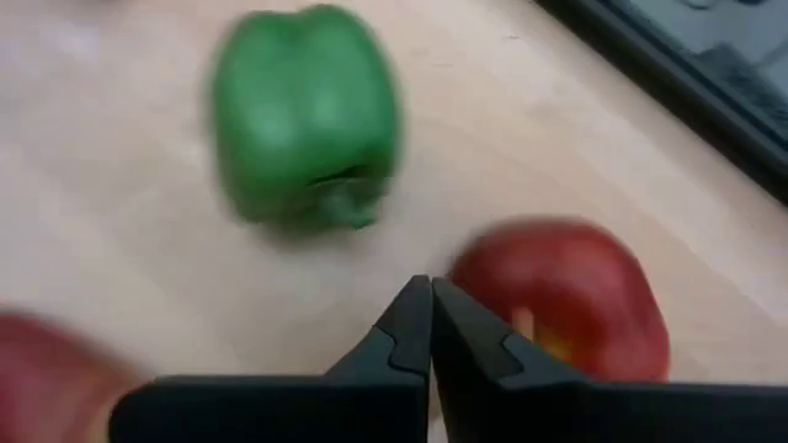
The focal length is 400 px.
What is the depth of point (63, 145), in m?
0.186
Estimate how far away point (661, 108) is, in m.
0.233
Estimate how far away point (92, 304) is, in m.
0.171
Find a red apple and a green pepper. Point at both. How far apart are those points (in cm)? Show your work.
Red apple: pixel (548, 270), depth ≈ 14.5 cm
Green pepper: pixel (308, 127), depth ≈ 12.9 cm
Difference across the image ≈ 9.7 cm
Depth difference = 14.5 - 12.9 = 1.6 cm
Distance = sqrt(difference across the image^2 + depth difference^2) = sqrt(9.7^2 + 1.6^2) = 9.8 cm
